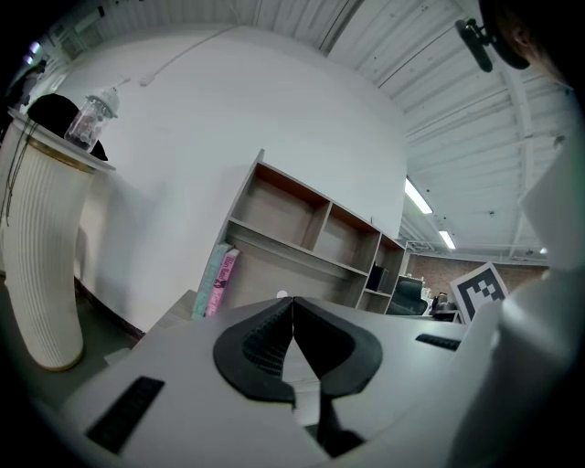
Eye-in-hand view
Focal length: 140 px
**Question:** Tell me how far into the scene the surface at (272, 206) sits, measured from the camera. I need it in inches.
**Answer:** 22.8 inches.

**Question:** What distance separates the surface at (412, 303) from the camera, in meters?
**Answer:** 1.129 meters.

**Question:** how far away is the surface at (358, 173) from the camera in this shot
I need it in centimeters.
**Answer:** 72.9 centimeters.

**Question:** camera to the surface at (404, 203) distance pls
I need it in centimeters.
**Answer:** 274.9 centimeters.

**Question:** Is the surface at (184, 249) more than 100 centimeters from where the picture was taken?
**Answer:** No.

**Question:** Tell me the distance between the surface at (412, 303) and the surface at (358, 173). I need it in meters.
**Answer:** 1.514 meters.

